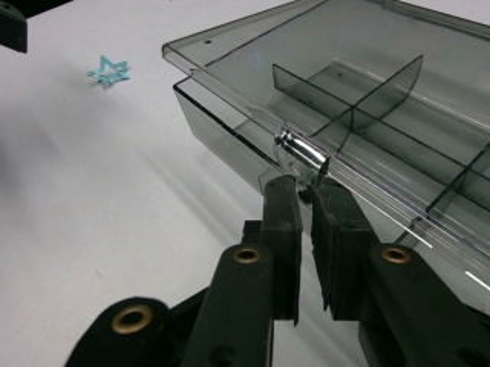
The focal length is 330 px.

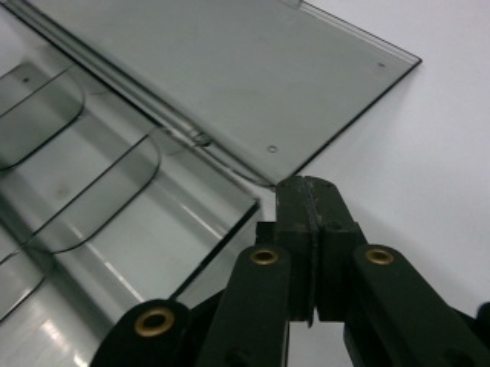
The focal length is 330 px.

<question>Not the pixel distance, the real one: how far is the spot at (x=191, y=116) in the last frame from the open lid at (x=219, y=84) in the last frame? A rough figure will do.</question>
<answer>about 24 mm</answer>
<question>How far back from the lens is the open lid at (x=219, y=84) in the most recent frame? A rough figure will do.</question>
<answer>about 179 mm</answer>
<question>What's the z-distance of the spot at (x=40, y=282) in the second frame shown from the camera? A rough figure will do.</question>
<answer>about 142 mm</answer>
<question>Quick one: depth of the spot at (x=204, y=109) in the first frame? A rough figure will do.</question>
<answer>about 147 mm</answer>
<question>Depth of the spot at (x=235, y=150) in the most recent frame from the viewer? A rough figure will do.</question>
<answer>about 159 mm</answer>
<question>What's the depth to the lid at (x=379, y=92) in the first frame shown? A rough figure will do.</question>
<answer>about 170 mm</answer>
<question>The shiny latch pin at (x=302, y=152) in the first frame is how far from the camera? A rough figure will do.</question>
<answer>about 95 mm</answer>
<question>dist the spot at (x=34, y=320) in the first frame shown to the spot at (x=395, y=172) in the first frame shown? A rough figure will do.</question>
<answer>about 178 mm</answer>
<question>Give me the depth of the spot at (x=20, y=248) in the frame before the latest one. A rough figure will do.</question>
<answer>about 179 mm</answer>
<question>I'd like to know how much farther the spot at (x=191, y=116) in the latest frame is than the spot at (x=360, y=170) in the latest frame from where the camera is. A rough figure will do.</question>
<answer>about 25 mm</answer>
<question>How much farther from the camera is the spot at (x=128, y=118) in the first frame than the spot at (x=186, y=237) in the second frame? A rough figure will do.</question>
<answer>90 mm</answer>
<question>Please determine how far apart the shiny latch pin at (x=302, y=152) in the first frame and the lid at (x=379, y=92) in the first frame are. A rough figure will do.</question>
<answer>about 100 mm</answer>
